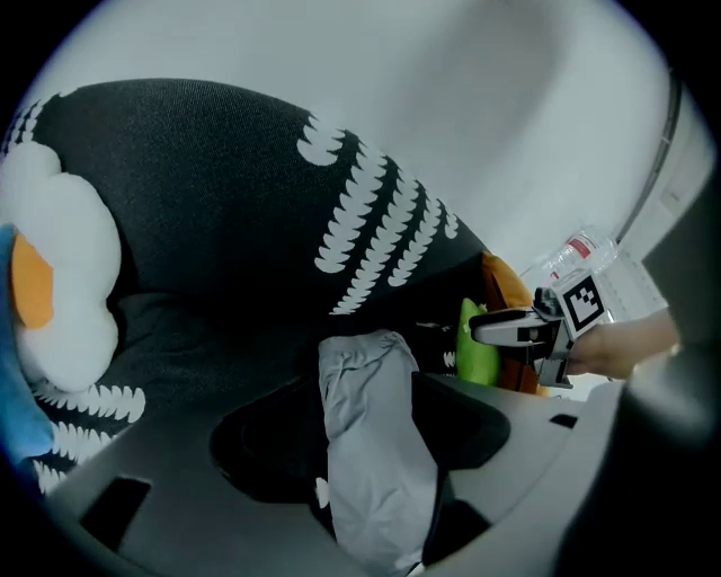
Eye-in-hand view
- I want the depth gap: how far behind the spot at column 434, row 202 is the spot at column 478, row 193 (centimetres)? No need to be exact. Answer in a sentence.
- The spot at column 478, row 193 is farther from the camera than the spot at column 434, row 202 by 5 cm.
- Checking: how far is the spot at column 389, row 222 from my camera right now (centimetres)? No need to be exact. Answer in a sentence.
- Looking through the camera, the spot at column 389, row 222 is about 23 cm away.
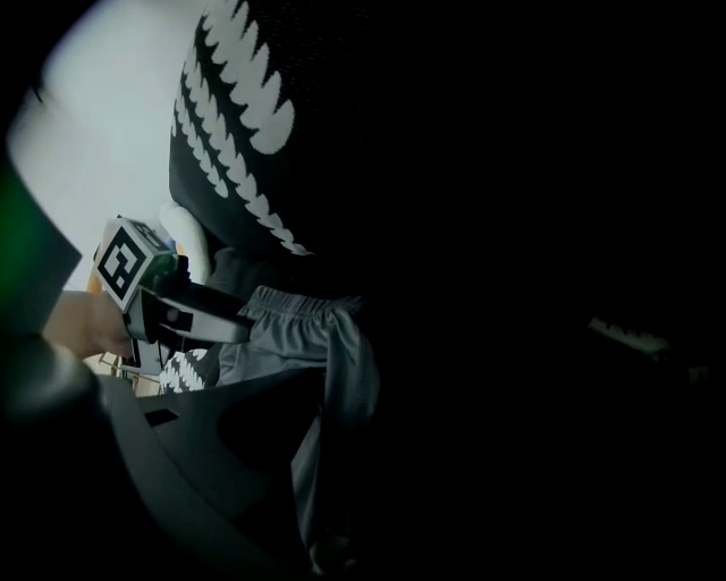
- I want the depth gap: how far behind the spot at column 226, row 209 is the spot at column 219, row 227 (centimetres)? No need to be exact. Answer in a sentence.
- The spot at column 219, row 227 is farther from the camera than the spot at column 226, row 209 by 8 cm.
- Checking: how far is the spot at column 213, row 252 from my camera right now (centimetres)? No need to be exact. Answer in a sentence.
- Looking through the camera, the spot at column 213, row 252 is about 35 cm away.
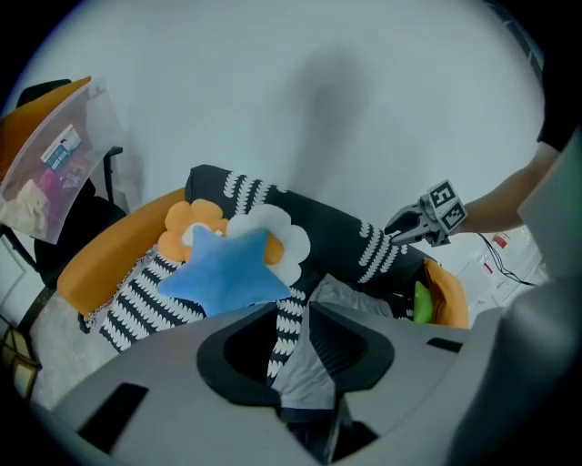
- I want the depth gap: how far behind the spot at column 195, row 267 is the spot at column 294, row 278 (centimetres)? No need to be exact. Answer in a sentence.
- The spot at column 294, row 278 is farther from the camera than the spot at column 195, row 267 by 20 cm.
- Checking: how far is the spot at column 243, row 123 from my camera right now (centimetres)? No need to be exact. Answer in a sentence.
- Looking through the camera, the spot at column 243, row 123 is about 43 cm away.
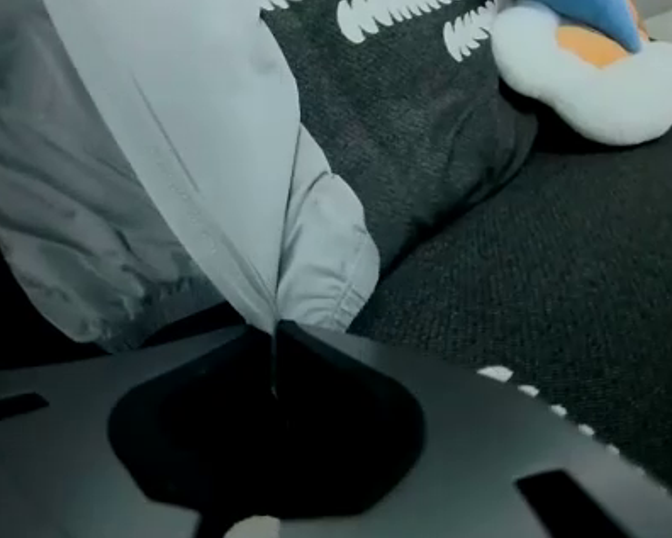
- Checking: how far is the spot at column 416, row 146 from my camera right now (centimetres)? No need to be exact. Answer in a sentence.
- Looking through the camera, the spot at column 416, row 146 is about 22 cm away.
